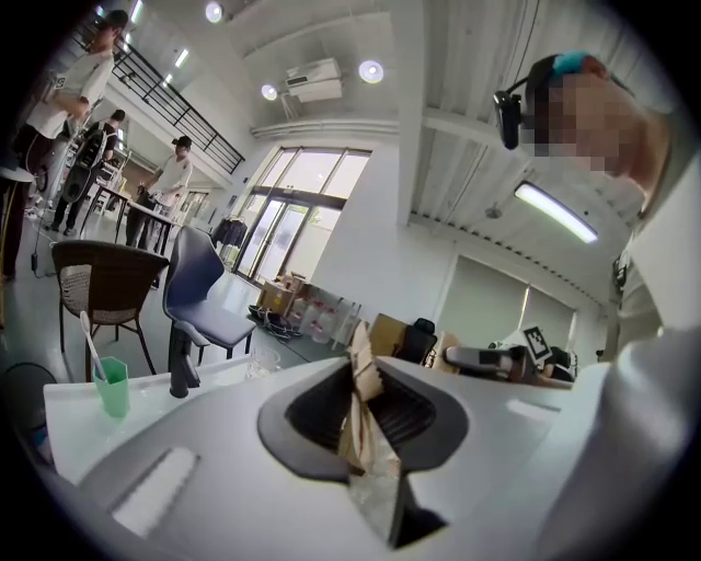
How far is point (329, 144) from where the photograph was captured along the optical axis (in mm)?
4005

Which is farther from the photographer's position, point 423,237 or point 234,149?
point 234,149

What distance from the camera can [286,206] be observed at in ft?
13.111

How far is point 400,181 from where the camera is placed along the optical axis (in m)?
1.886

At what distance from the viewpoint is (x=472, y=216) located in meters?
2.202

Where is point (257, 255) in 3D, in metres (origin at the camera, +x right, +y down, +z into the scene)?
(-2.450, -0.574, 3.820)

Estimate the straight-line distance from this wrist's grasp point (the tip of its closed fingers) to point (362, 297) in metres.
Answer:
2.790

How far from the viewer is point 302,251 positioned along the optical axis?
11.857ft

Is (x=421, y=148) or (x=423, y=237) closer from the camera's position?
(x=421, y=148)

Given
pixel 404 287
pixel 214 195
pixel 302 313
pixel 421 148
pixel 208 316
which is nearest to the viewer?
pixel 208 316

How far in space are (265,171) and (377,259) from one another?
4.833 metres

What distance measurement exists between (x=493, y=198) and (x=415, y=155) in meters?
1.236

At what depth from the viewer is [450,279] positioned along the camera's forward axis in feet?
8.599

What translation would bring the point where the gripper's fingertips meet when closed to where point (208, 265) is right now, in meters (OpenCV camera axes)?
(-0.868, -0.129, 0.677)

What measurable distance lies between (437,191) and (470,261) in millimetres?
1487

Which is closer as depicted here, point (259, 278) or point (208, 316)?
point (208, 316)

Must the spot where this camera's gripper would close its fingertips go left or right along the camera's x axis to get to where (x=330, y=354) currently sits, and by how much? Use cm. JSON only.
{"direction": "left", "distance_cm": 32.7}

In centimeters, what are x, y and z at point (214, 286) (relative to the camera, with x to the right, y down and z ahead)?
(-248.1, 14.3, 240.3)

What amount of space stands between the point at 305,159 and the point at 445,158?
436.3cm

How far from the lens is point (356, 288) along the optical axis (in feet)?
9.617

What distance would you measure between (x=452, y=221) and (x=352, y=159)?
3.122 meters

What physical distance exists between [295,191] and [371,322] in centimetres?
377.6

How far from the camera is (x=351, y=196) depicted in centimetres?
330.4

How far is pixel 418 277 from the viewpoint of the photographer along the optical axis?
2.755 m

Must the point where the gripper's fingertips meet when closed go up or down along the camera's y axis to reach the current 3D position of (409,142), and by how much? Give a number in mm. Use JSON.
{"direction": "up", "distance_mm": 1359}

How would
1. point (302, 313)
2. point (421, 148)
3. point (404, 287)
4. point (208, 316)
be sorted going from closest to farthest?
1. point (208, 316)
2. point (421, 148)
3. point (302, 313)
4. point (404, 287)

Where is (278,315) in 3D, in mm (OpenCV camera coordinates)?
(-1098, 530, 2238)
